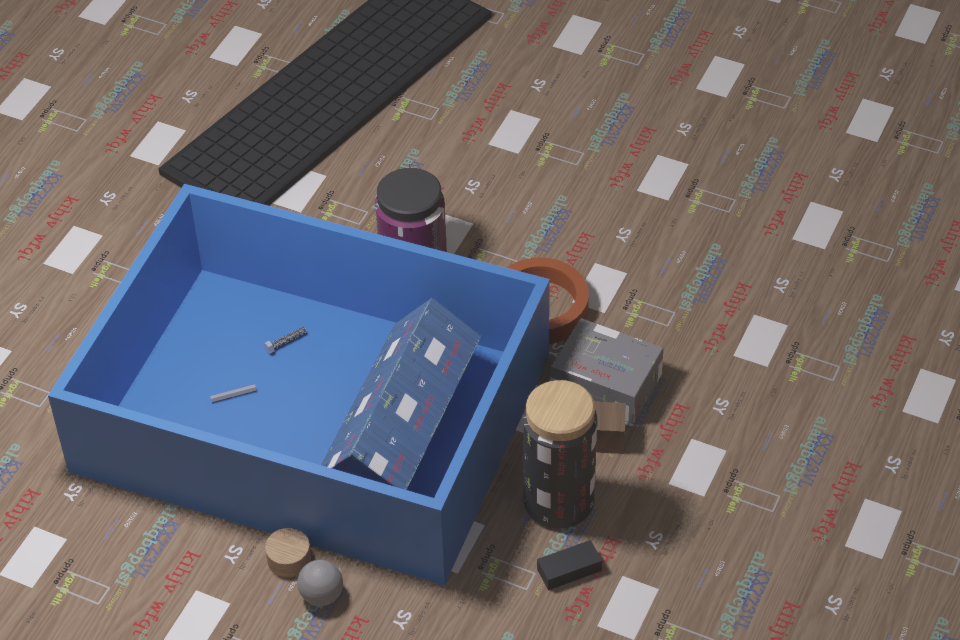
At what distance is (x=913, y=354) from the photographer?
2220mm

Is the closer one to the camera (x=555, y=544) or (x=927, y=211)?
(x=555, y=544)

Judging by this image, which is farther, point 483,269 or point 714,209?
point 714,209

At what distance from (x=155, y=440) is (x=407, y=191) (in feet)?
1.259

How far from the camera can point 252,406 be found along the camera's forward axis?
2186 mm

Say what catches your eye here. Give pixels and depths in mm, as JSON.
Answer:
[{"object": "box", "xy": [610, 366], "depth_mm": 2159}]

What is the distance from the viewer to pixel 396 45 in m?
2.524

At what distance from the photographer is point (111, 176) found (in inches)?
94.92

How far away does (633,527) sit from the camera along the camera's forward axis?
6.832ft

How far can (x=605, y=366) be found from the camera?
2.159 m

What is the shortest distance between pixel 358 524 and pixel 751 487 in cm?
39.2

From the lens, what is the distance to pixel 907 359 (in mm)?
2216

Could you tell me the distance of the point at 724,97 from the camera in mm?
2479

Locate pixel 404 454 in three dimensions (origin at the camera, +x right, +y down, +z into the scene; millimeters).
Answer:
(-72, 128, 2056)

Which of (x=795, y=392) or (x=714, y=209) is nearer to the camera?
(x=795, y=392)

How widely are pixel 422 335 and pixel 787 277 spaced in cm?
42.4

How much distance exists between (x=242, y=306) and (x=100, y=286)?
158 millimetres

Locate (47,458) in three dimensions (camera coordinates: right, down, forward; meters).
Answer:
(-0.431, 0.138, 2.150)
